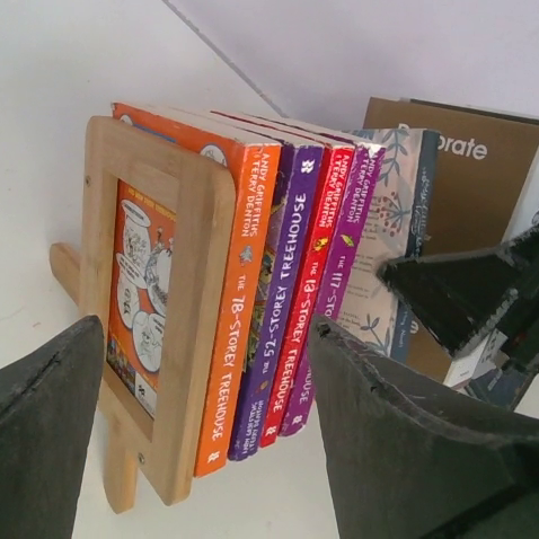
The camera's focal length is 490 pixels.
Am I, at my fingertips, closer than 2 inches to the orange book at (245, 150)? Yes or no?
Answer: no
